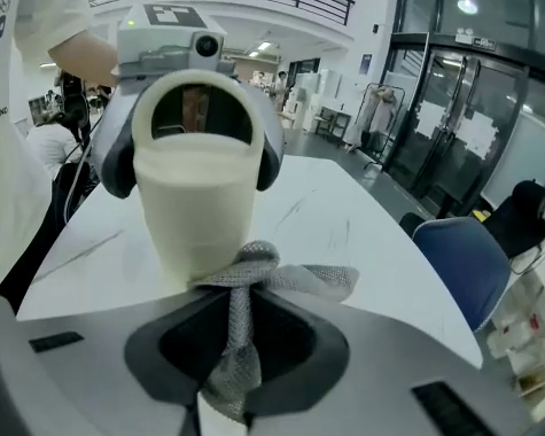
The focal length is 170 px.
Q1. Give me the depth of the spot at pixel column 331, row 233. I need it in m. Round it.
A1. about 0.3 m

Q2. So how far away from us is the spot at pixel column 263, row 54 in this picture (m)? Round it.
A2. about 3.9 m

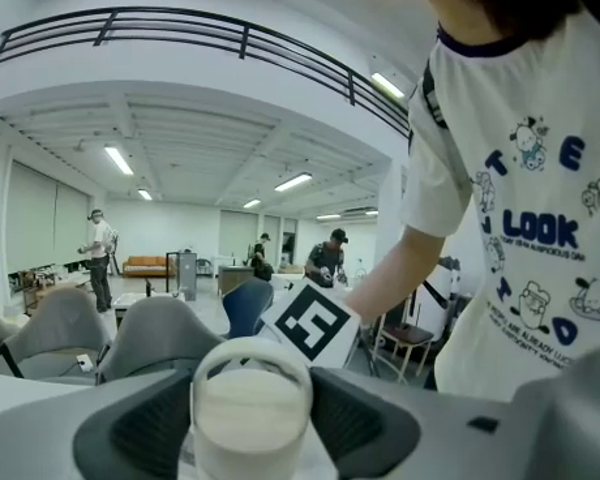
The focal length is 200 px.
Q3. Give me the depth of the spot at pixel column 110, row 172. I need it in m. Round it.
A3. about 3.1 m

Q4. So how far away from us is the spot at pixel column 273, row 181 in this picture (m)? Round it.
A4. about 4.8 m

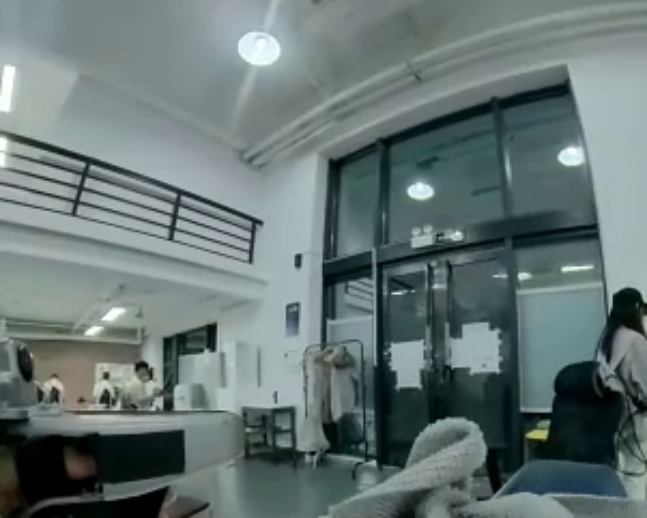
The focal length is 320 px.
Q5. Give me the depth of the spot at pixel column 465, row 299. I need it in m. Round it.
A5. about 3.2 m

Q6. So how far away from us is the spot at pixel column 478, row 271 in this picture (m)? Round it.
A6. about 3.2 m

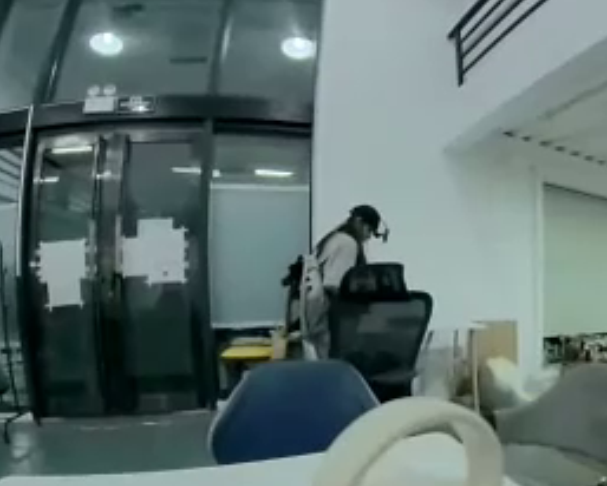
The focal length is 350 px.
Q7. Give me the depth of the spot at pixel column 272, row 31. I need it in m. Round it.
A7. about 3.5 m

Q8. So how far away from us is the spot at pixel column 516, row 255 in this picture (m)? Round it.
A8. about 3.1 m

